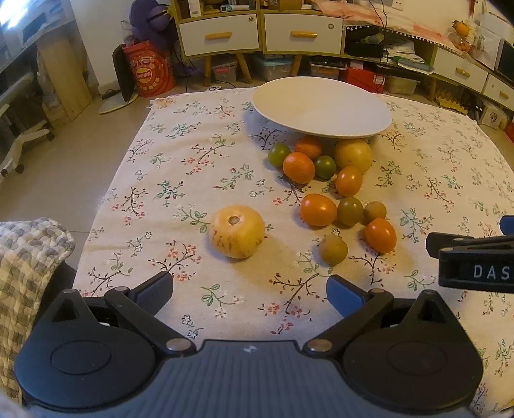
front-most of the pale yellow fruit at pixel (x=236, y=228), the greenish tomato at pixel (x=279, y=151): the pale yellow fruit
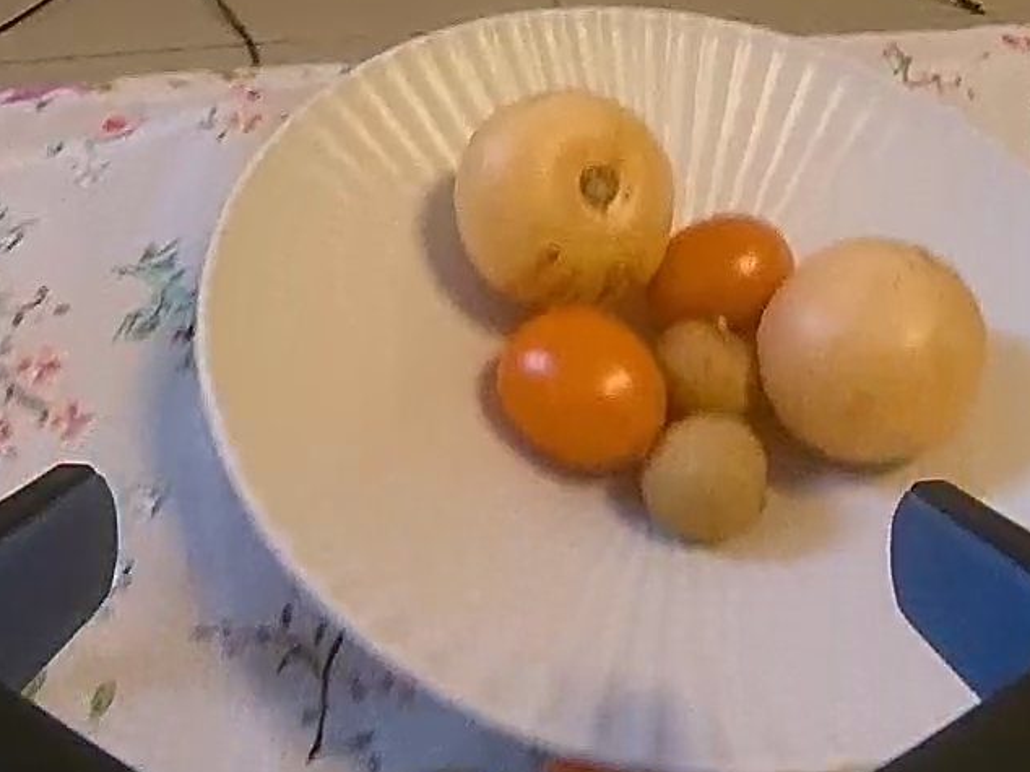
front-most of the large yellow fruit at pixel (x=562, y=197), the white plate: the white plate
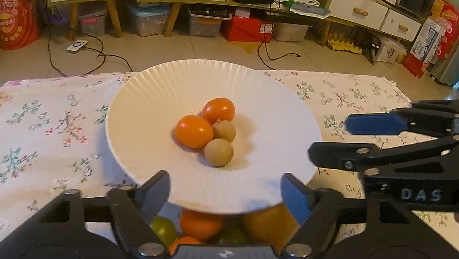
front-most of the large yellow fruit at pixel (x=273, y=225), the white plate: the large yellow fruit
